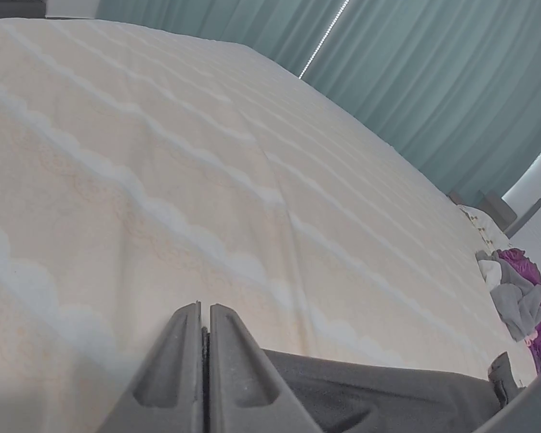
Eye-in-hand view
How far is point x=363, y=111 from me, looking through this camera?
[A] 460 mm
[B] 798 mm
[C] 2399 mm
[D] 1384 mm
[D] 1384 mm

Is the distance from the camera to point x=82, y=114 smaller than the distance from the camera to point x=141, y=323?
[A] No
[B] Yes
[A] No

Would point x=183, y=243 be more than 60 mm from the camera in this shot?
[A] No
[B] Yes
[B] Yes

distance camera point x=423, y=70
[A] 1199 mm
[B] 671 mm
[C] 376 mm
[A] 1199 mm

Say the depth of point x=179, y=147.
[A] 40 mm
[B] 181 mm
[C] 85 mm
[B] 181 mm

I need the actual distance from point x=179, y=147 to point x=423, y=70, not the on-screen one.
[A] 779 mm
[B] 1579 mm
[B] 1579 mm

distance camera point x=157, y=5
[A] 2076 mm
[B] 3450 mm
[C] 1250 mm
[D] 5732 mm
[C] 1250 mm

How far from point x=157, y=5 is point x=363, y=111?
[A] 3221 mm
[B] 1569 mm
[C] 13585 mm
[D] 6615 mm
[B] 1569 mm

